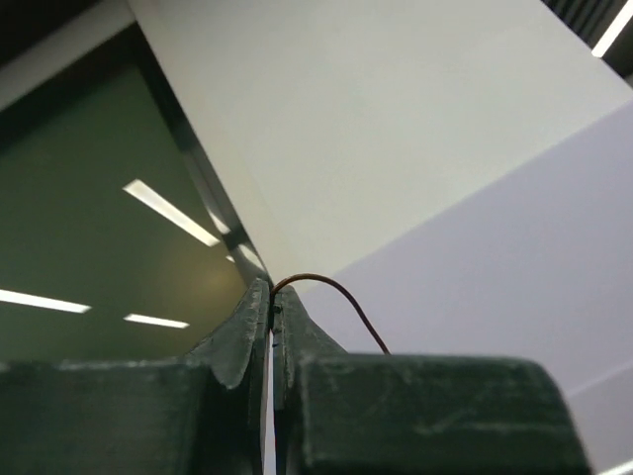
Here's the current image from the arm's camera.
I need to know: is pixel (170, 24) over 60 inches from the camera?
Nope

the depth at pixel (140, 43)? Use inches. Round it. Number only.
47

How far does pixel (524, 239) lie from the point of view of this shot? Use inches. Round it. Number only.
30

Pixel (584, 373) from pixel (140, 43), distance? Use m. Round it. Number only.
1.31

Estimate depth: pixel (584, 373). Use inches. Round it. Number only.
28

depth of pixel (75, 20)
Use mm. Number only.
1229

